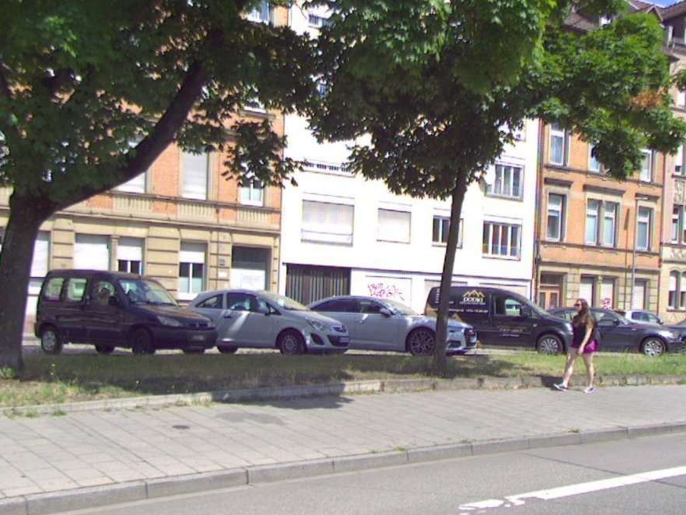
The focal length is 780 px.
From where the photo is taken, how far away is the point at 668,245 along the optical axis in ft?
140

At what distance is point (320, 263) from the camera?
3138cm

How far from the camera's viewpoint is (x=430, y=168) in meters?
14.1

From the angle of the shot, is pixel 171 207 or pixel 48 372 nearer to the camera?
pixel 48 372

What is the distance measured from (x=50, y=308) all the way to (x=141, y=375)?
611 cm

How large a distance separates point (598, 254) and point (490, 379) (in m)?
28.5

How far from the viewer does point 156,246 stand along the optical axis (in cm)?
2757

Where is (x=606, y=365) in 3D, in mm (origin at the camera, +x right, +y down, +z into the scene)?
(5226, 2089, 15509)

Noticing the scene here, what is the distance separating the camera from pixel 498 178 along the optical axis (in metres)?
37.1

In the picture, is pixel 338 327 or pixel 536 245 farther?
pixel 536 245

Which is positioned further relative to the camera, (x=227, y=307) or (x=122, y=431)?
(x=227, y=307)

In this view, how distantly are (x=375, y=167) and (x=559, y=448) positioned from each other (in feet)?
24.9

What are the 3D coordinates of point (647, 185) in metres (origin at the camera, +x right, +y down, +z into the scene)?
(15.99, -3.60, 41.97)

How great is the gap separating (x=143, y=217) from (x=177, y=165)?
2296 millimetres

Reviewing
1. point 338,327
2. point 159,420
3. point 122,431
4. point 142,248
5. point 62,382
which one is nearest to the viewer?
point 122,431

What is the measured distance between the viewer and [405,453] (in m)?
8.15

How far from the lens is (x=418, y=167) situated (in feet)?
49.7

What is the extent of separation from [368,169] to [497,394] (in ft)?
16.7

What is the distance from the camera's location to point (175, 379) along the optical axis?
10698mm

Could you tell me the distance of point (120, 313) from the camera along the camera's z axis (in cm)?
1497

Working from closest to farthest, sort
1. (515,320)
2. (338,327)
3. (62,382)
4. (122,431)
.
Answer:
(122,431) < (62,382) < (338,327) < (515,320)

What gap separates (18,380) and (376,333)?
31.6 ft

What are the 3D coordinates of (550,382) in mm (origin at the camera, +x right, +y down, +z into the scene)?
(3738, 2180, 14062)
